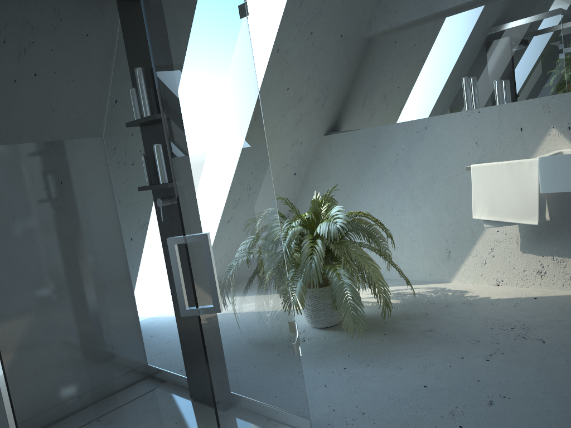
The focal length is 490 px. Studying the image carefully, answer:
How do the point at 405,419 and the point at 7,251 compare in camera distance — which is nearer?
the point at 405,419

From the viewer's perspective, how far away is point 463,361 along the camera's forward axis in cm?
240

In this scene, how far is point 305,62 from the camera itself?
137 inches

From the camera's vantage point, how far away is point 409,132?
3663 mm

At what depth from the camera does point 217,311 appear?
0.91 meters

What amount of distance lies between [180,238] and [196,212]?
0.08m

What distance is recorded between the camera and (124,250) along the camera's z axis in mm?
2747

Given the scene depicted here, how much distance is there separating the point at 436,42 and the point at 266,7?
126cm

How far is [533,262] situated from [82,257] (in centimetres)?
277

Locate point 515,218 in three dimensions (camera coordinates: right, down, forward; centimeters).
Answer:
(143, 3, 307)

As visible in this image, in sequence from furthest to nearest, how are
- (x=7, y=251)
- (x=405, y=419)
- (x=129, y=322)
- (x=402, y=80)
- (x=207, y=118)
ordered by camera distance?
(x=402, y=80) > (x=129, y=322) > (x=7, y=251) > (x=405, y=419) > (x=207, y=118)

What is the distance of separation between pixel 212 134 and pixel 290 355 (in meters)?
0.92

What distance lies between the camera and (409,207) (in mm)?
3783

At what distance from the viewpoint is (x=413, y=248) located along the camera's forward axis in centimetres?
383

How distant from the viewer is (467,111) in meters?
3.34

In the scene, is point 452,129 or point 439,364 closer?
point 439,364

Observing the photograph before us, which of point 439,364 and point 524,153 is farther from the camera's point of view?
point 524,153

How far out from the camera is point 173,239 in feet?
2.97

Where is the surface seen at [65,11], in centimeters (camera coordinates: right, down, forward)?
(-96, -89, 217)

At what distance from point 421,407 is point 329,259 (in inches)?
43.6

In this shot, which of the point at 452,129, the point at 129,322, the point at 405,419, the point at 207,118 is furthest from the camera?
the point at 452,129

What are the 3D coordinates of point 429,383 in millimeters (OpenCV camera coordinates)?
(653, 769, 2240)

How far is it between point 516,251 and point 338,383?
5.51ft
